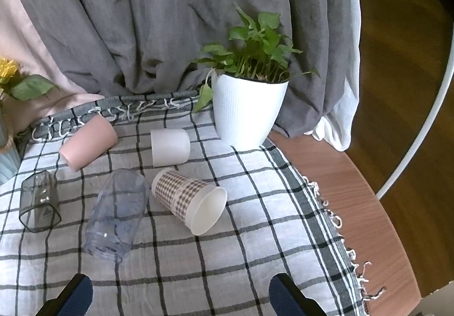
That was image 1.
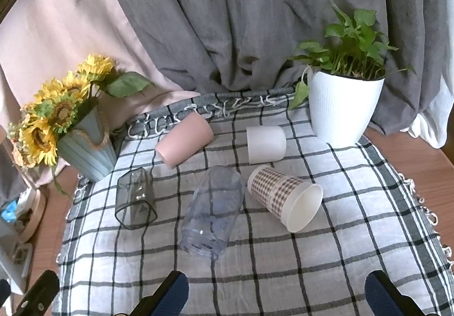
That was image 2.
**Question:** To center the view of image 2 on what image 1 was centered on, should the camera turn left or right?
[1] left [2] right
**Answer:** [2]

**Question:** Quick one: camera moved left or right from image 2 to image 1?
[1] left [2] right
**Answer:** [2]

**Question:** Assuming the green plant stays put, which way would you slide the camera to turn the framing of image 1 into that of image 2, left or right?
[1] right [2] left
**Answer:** [2]

